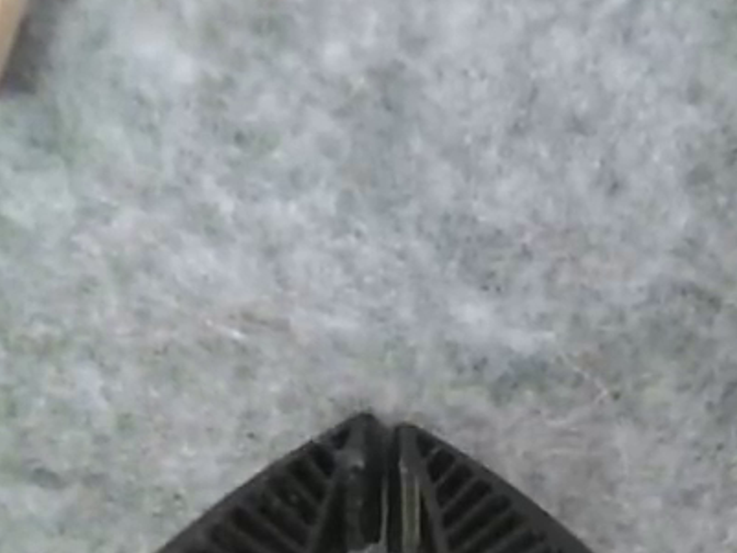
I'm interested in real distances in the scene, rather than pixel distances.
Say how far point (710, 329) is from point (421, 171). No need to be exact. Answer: 5cm.
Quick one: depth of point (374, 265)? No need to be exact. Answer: 12cm.
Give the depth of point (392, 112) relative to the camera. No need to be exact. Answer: 11cm.
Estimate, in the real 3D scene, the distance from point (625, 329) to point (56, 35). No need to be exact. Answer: 9cm.
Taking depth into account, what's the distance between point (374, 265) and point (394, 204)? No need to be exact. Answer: 1cm.
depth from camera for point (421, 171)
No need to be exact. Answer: 12cm.
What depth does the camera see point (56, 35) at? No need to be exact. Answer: 11cm.
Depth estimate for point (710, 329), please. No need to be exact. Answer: 12cm.
